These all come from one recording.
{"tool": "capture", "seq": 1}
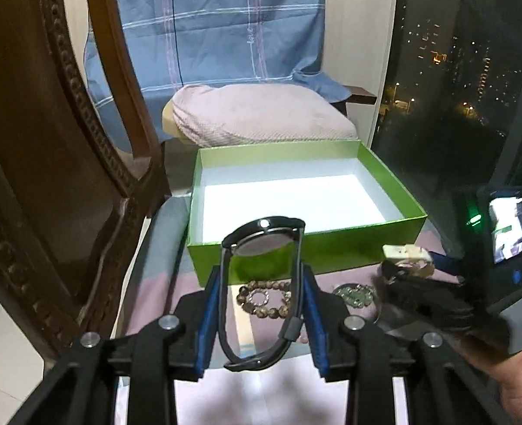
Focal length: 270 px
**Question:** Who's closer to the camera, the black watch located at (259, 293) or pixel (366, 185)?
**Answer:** the black watch located at (259, 293)

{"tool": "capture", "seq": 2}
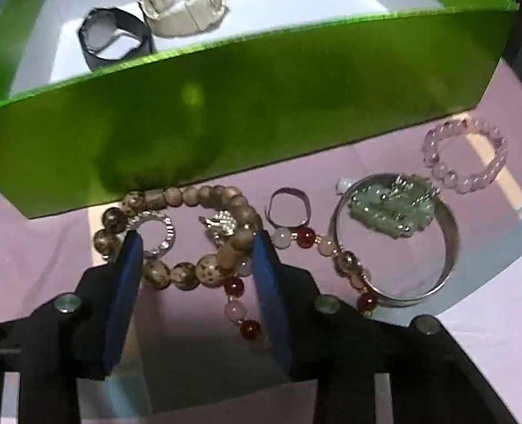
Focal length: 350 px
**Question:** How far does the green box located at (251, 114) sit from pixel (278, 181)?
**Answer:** 3.9 centimetres

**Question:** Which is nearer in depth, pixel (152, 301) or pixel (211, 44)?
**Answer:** pixel (211, 44)

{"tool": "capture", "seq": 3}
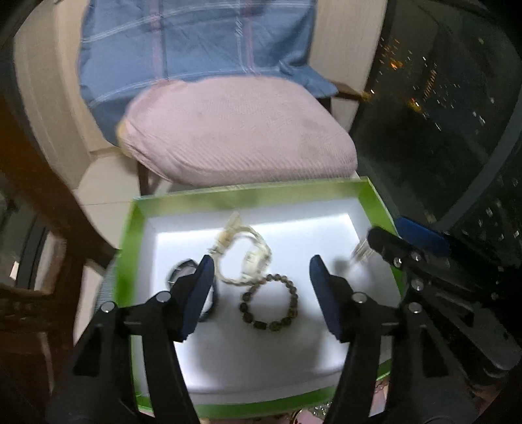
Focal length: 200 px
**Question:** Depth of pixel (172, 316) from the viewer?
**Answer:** 6.9 centimetres

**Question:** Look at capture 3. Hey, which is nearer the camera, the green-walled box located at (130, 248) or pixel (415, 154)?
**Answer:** the green-walled box located at (130, 248)

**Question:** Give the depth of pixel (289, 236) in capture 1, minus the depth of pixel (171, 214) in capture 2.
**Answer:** -3.0 centimetres

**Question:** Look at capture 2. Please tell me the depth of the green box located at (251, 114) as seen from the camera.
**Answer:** 12.8 centimetres

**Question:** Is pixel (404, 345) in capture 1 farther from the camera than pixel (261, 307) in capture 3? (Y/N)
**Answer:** N

